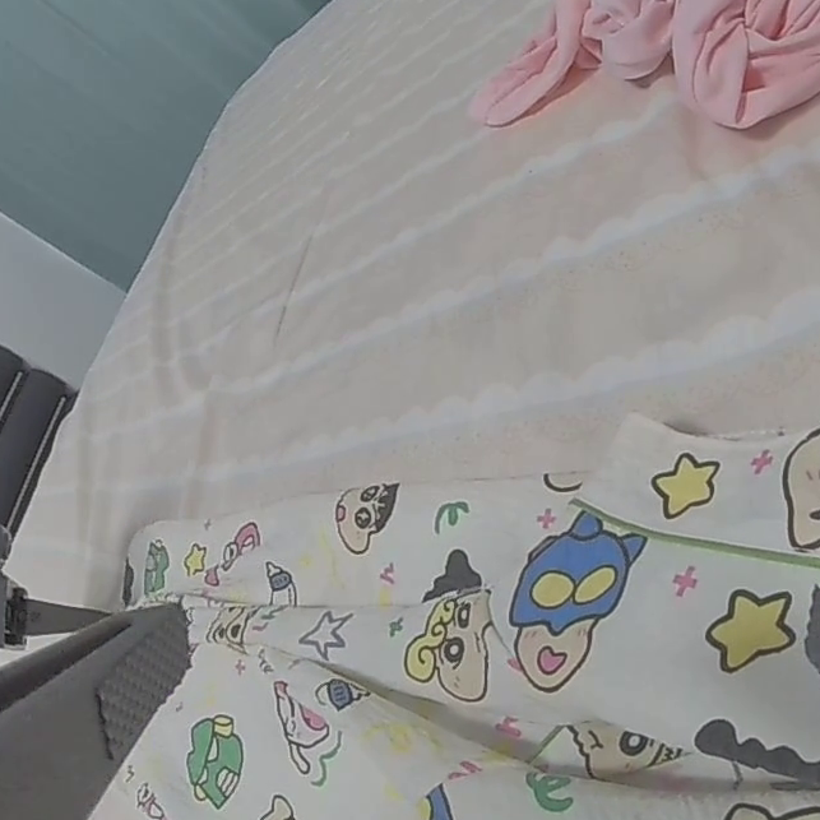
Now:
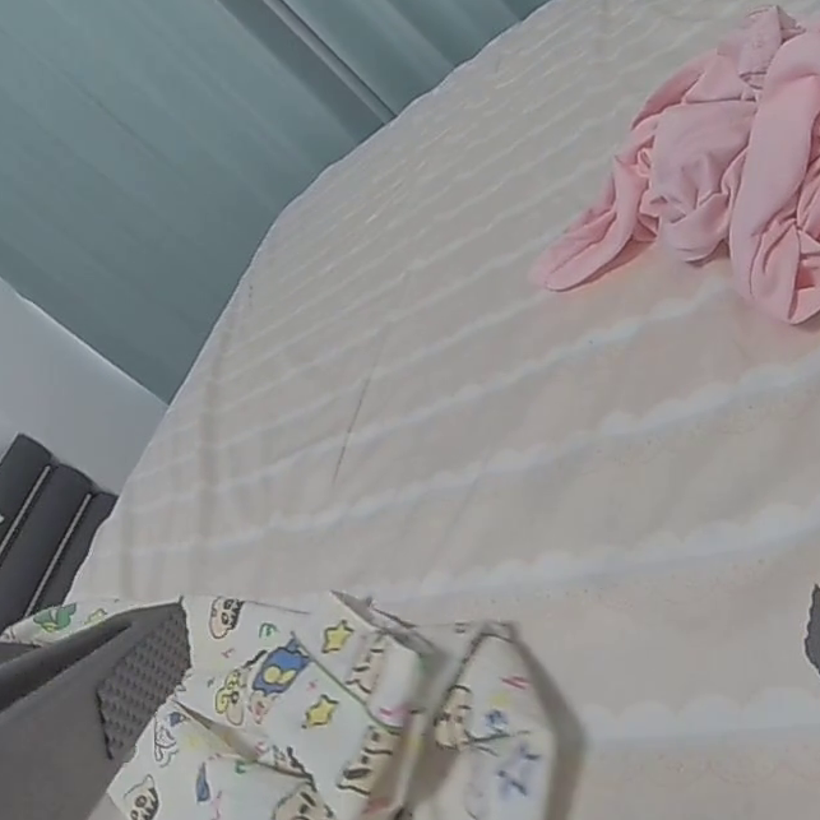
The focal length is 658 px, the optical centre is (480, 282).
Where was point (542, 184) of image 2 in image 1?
[488, 27]
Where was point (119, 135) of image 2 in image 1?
[65, 26]
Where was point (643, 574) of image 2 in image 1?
[577, 403]
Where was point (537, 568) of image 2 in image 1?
[469, 405]
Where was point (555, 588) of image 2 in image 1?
[486, 424]
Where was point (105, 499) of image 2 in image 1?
[72, 396]
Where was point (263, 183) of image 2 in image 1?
[216, 64]
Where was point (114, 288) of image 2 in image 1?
[72, 186]
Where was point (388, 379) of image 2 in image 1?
[329, 235]
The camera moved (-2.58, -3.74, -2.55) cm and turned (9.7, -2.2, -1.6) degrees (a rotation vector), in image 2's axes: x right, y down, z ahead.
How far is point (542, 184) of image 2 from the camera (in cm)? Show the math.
In image 1: (488, 27)
Lens distortion: too large to triangulate
Depth by eye ≈ 65.7 cm
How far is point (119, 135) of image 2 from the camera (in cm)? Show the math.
In image 1: (65, 26)
Lens distortion: too large to triangulate
Depth by eye ≈ 174.8 cm
